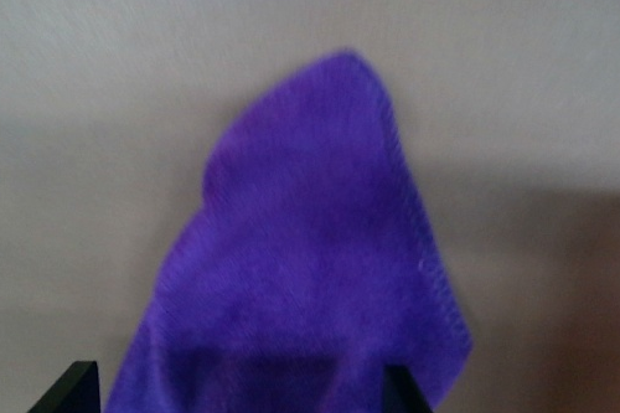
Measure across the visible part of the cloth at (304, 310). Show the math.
Physical span ~ 11.3 cm
Endpoints: (170, 253), (455, 375)
Apparent span = sqrt((455 - 170)**2 + (375 - 253)**2) = 310 px
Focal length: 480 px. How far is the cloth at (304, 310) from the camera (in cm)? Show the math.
Depth = focal length * physical span / apparent span = 480 * 11.3 / 310 = 17.5 cm
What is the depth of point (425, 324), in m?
0.171
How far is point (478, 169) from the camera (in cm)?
16.6
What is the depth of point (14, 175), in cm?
17.2
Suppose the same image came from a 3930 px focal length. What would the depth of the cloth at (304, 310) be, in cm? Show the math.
Depth = focal length * physical span / apparent span = 3930 * 11.3 / 310 = 143.3 cm
